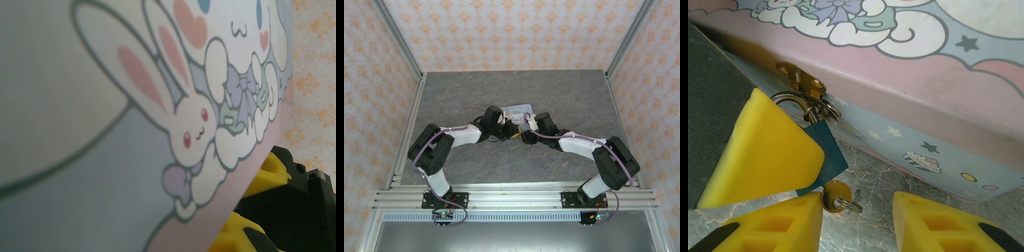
the hasp at [801, 78] left or right of hand	left
the padlock at [825, 149] left-right relation to gripper	left
the key at [830, 198] in-plane TCP correction	left: 1.3 cm, up: 0.4 cm
required lateral move for the pale blue tin at [925, 78]	right
